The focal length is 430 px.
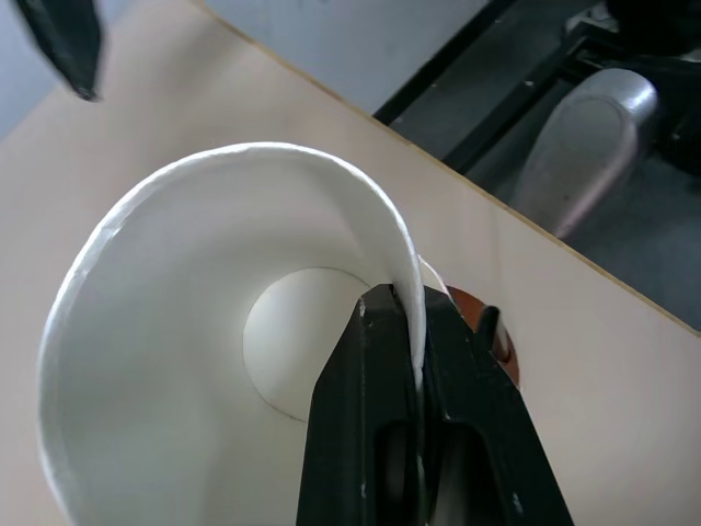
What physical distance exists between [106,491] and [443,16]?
105.0cm

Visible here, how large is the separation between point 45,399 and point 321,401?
47 mm

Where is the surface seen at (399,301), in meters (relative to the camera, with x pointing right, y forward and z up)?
(0.009, 0.077, -0.007)

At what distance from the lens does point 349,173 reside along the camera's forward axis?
0.232ft

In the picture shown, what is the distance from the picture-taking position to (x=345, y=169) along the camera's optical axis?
2.76 inches

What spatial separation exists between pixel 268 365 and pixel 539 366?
0.551ft

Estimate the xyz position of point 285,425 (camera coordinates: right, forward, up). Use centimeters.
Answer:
(-2.0, 13.0, -4.8)

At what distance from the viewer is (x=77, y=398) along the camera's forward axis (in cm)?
7.4

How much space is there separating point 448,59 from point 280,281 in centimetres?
101.7

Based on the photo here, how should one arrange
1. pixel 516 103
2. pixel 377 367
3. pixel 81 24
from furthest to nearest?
pixel 516 103, pixel 81 24, pixel 377 367

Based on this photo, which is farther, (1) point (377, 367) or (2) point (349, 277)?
(2) point (349, 277)

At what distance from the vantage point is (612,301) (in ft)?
0.78

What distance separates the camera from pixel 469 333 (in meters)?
0.07

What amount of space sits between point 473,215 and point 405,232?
22.1cm

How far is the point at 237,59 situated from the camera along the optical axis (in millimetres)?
396

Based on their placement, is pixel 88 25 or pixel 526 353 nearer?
pixel 88 25

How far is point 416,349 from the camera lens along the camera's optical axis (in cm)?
6.6

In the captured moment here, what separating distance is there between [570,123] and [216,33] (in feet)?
1.24

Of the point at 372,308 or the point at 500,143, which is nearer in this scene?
the point at 372,308

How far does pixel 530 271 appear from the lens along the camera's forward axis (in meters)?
0.26

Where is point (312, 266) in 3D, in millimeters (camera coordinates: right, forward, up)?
(-12, 136, -1)

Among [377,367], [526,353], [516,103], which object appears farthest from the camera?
[516,103]

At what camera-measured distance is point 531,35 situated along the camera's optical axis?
3.191 feet
